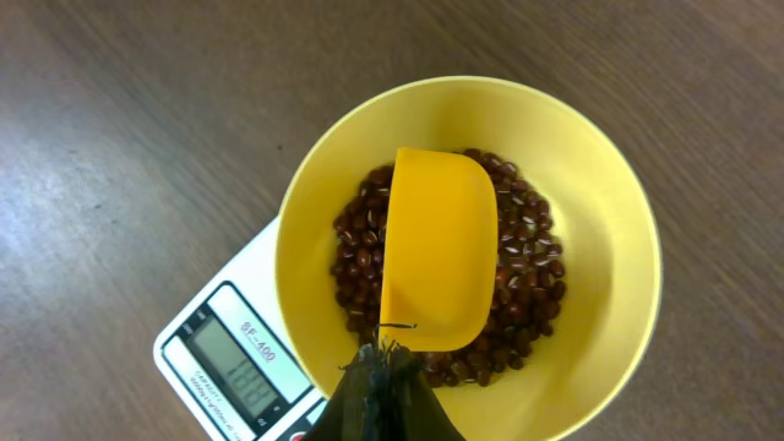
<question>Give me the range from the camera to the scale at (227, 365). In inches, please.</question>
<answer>7.7 inches</answer>
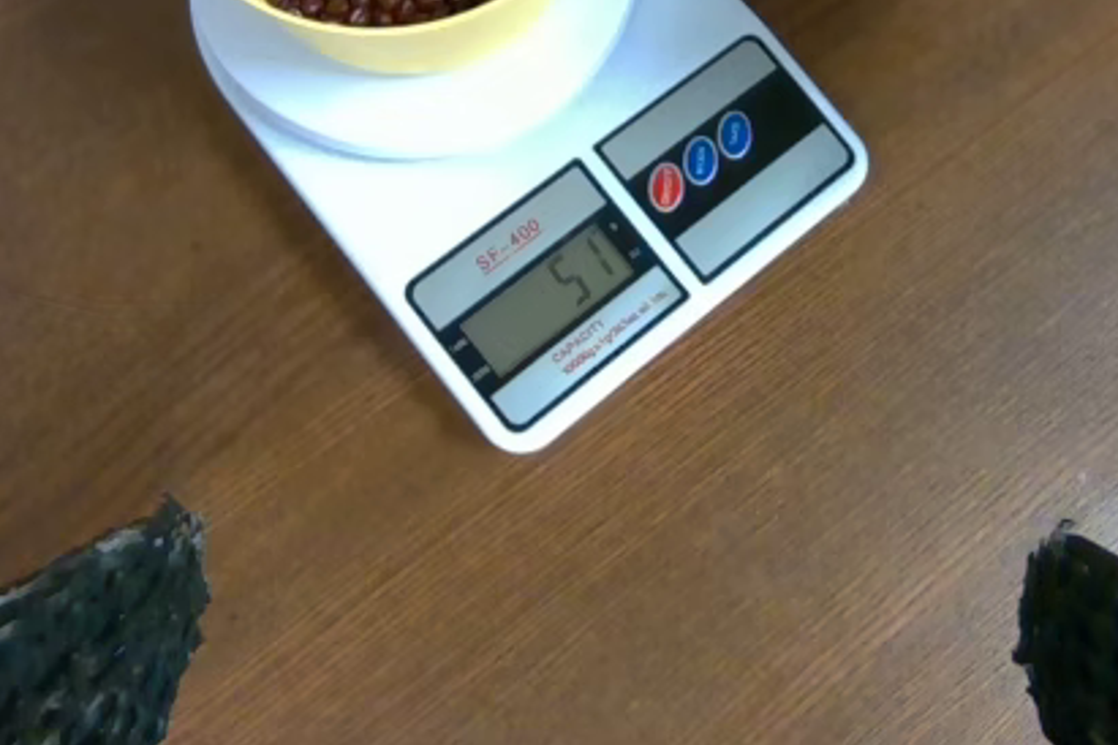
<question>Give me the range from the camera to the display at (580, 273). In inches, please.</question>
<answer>10.7 inches</answer>
